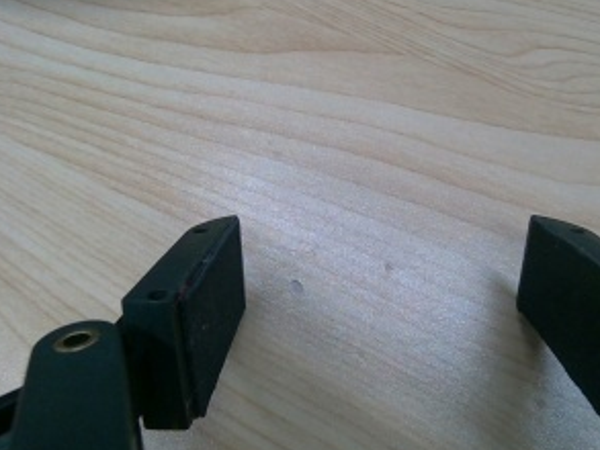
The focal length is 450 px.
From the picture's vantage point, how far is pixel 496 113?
12.8 cm

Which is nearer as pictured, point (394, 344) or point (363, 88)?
point (394, 344)

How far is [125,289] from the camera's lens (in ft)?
0.37

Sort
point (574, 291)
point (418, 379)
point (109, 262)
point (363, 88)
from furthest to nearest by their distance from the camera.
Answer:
point (363, 88)
point (109, 262)
point (418, 379)
point (574, 291)

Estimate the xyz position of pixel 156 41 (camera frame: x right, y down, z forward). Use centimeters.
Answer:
(-4.8, -6.2, 15.7)

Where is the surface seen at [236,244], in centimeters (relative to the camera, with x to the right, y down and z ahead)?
(-1.2, 0.4, 9.0)

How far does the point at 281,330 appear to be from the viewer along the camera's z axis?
0.338 ft

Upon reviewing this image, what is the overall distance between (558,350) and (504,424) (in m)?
0.02

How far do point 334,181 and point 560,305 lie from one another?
0.07 m

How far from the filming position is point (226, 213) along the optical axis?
120 mm

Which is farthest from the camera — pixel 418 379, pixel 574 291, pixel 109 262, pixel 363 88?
pixel 363 88

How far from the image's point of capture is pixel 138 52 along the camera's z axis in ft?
0.51

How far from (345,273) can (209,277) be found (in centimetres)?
4.2

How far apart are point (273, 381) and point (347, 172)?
5.8cm

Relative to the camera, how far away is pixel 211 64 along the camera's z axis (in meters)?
0.15

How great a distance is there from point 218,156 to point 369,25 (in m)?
0.07

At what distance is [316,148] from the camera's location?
0.420ft

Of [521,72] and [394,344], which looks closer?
[394,344]

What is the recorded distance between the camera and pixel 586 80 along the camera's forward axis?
0.13 m

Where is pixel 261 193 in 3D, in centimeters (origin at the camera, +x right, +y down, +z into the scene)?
(-1.0, -0.9, 12.2)

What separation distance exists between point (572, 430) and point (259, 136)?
0.11 metres

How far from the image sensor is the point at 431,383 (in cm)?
9.4

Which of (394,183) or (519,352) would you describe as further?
(394,183)
